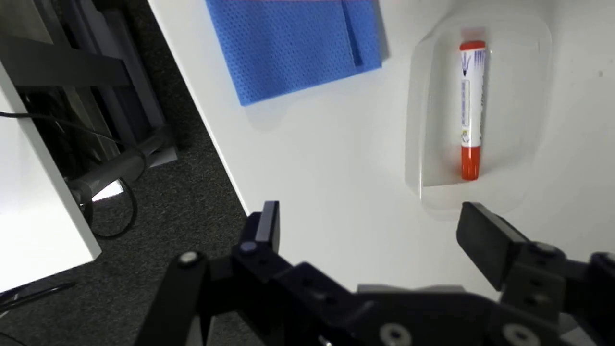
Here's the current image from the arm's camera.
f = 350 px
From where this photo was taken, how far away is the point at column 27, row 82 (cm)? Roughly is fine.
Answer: It's roughly 54 centimetres from the lens.
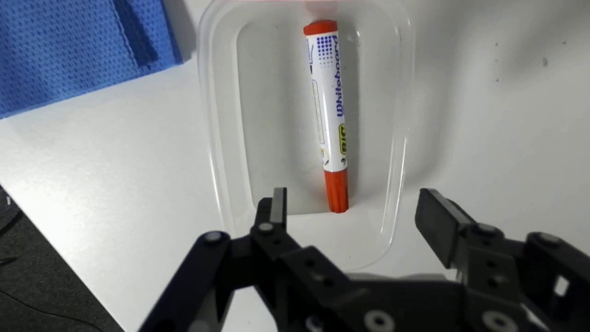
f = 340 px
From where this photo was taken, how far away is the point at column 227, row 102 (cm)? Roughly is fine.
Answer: It's roughly 23 centimetres from the lens.
